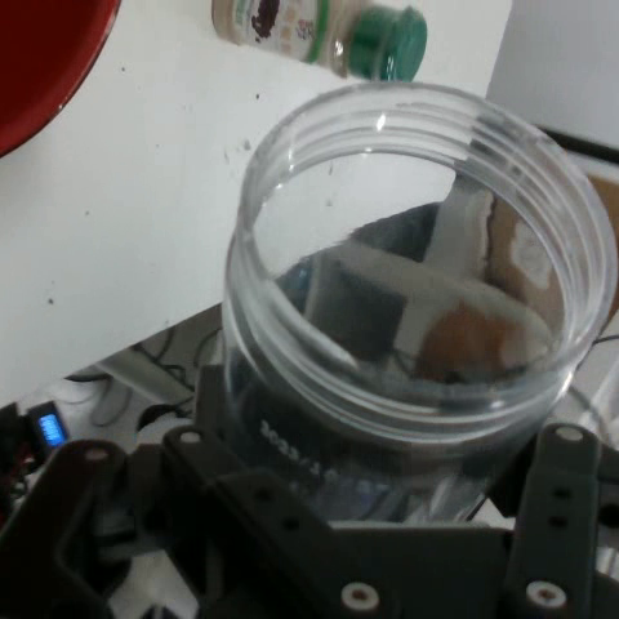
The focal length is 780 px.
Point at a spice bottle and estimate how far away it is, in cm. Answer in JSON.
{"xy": [355, 38], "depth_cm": 35.6}
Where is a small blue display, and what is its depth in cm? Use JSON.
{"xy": [52, 428], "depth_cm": 80.9}
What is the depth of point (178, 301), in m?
0.474
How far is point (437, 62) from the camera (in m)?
0.645
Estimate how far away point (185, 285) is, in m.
0.473
